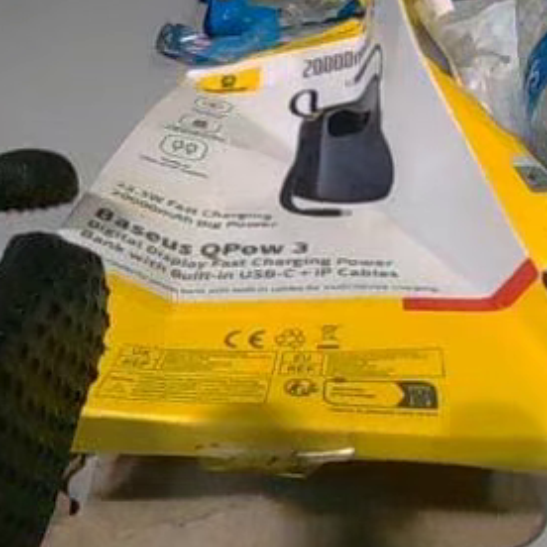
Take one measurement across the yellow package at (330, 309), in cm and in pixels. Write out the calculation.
Real size ≈ 9.8 cm
Endpoints: (127, 451), (522, 176)
Size in the image = √((522 − 127)² + (451 − 176)²) = 481 px
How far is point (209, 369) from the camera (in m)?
0.152
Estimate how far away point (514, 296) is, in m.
0.154
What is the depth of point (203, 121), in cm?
24.6
